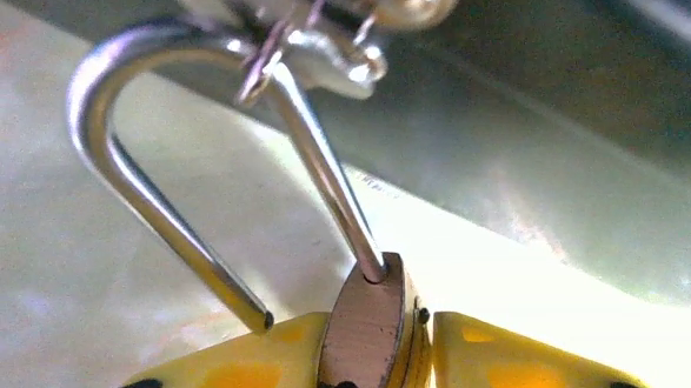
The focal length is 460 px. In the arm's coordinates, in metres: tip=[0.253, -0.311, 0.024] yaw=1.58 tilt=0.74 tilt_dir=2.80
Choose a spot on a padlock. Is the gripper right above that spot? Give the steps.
Padlock: pixel (366, 355)
Spot straight below the gripper: (382, 306)
Offset right in the image ≈ -0.007 m
Offset up in the image ≈ -0.006 m
Image right, in the arm's axes = (cos(yaw), sin(yaw)) = (cos(1.58), sin(1.58)) = (-0.009, 1.000)
Image up, in the arm's axes = (-sin(yaw), cos(yaw)) = (-1.000, -0.009)
Move = offset right * image right + offset up * image up = -0.007 * (-0.009, 1.000) + (-0.006) * (-1.000, -0.009) = (0.006, -0.007) m
Goal = tip + move = (0.253, -0.311) + (0.006, -0.007) = (0.259, -0.318) m
Length of the move = sqrt(0.006^2 + (-0.007)^2) = 0.009 m
Lined up (within 0.02 m)? 0.009 < 0.02, so yes
